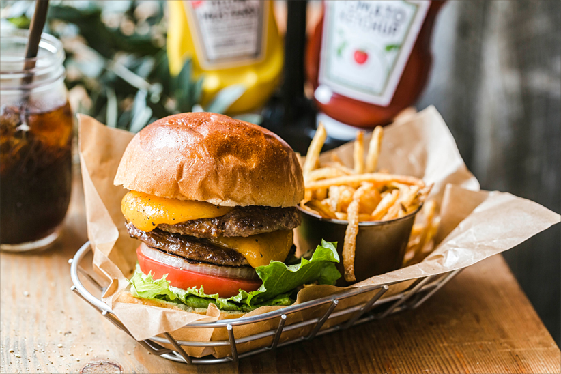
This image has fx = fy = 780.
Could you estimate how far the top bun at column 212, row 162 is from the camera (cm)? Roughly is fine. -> 43cm.
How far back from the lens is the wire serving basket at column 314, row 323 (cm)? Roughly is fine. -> 44cm.
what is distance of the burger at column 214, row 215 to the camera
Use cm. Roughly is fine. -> 44cm.
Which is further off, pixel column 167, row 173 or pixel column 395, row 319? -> Pixel column 395, row 319.
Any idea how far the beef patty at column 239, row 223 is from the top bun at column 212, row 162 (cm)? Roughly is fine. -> 4cm.
